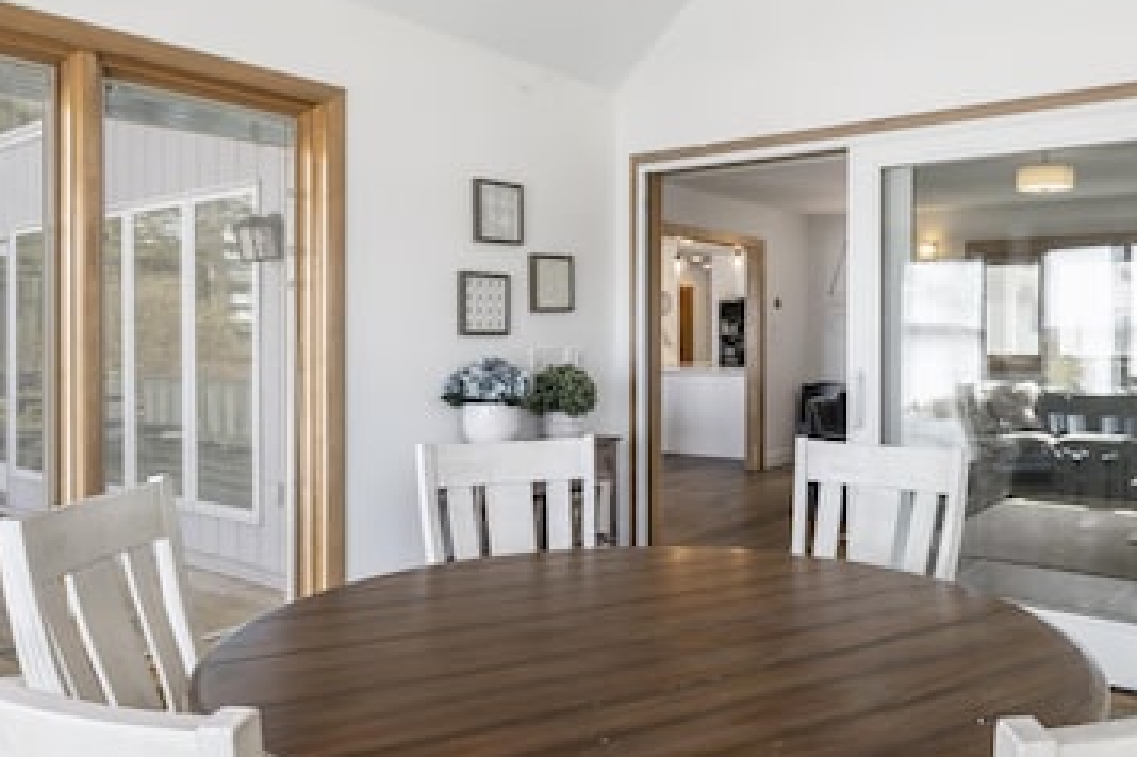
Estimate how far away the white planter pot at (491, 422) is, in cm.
363.9
